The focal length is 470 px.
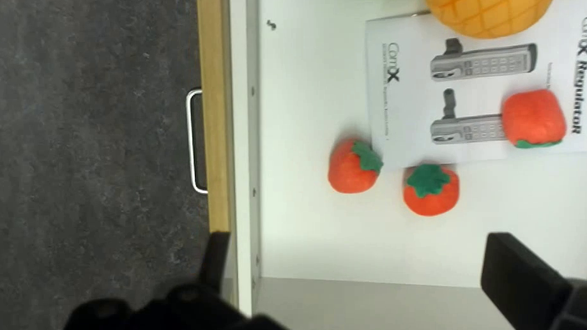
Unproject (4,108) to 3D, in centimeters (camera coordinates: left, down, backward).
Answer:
(77.5, -15.3, -122.0)

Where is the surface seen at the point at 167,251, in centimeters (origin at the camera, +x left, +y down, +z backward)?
(37.6, 26.0, -136.9)

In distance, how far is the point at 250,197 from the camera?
0.421 meters

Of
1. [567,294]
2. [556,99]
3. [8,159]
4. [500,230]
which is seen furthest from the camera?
[8,159]

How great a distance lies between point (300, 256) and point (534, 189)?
24.6cm

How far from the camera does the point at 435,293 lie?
52.0cm

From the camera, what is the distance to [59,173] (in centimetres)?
128.4

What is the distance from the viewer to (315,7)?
0.431 metres

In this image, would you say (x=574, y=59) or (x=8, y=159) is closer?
(x=574, y=59)

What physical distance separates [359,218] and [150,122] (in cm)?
87.1

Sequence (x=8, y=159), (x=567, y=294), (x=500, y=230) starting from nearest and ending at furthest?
(x=567, y=294) → (x=500, y=230) → (x=8, y=159)

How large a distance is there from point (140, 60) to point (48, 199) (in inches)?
19.98

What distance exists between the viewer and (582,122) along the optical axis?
45.6cm

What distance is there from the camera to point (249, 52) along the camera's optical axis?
37.8 centimetres

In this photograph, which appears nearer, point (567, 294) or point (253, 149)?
point (567, 294)

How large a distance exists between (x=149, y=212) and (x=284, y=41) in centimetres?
100.2

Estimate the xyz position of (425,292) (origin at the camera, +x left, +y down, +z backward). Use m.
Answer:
(-0.144, 0.141, -0.521)

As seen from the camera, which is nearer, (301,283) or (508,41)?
(508,41)

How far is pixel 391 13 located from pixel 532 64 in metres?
0.135

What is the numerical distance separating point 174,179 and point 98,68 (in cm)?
34.6

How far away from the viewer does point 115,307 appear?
0.105 m

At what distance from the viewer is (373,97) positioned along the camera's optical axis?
1.493ft

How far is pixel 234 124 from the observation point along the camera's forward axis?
0.380 metres
